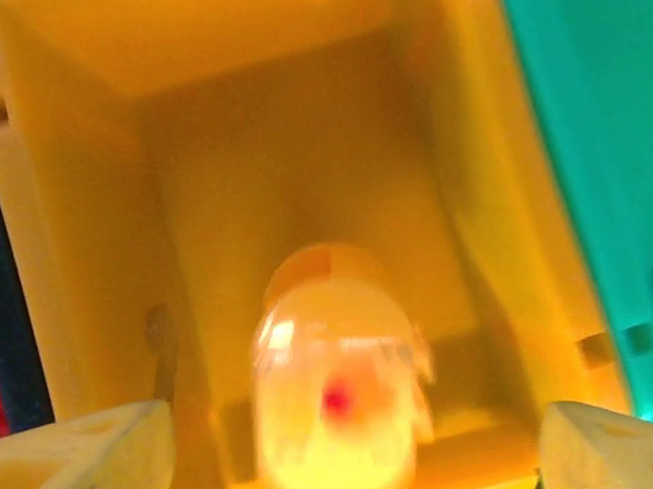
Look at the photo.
Say the depth of the yellow-orange open plastic bin seen at (90, 175). No need to be exact.
Answer:
About 14 cm
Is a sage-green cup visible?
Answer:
No
